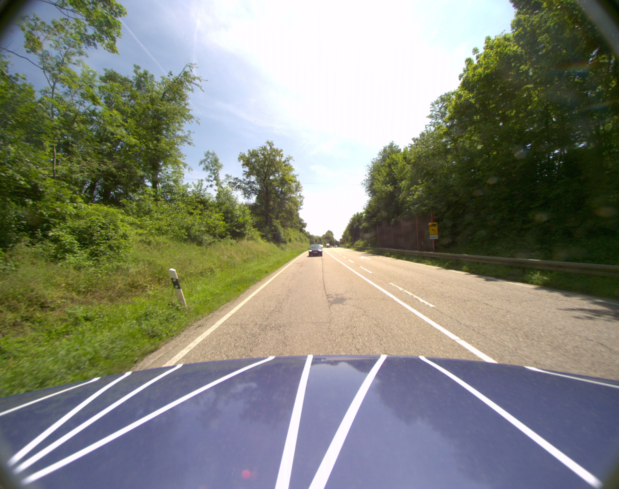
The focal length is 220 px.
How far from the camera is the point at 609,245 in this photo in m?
8.23

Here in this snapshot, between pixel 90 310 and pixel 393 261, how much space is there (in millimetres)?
16488

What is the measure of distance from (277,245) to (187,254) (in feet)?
78.1

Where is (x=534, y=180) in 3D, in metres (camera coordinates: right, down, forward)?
(12.27, -3.66, 11.93)

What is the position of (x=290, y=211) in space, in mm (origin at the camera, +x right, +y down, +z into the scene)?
(-3444, -6066, 37794)

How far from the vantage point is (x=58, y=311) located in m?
4.76

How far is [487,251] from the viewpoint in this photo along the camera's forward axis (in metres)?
13.5

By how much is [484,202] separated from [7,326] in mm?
20853

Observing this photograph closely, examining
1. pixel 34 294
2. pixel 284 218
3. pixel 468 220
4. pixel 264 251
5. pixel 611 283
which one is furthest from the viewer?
pixel 284 218

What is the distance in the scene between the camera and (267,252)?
80.2 feet

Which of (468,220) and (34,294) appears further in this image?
(468,220)

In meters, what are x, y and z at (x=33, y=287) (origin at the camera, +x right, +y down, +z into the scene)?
(-5.98, 0.87, 4.69)

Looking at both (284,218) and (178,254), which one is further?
(284,218)

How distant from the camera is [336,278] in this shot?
400 inches

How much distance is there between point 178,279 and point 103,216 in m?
3.22

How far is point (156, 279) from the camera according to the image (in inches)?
313

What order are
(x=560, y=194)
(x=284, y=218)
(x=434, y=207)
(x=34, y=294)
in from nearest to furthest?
(x=34, y=294), (x=560, y=194), (x=434, y=207), (x=284, y=218)

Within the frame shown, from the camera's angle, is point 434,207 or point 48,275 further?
point 434,207

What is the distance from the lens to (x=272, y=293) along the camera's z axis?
24.7ft

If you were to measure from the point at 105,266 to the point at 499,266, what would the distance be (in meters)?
16.2

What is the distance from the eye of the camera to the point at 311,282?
9150mm

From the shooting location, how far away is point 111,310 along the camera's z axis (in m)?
5.58

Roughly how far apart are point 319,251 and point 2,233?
80.9 feet
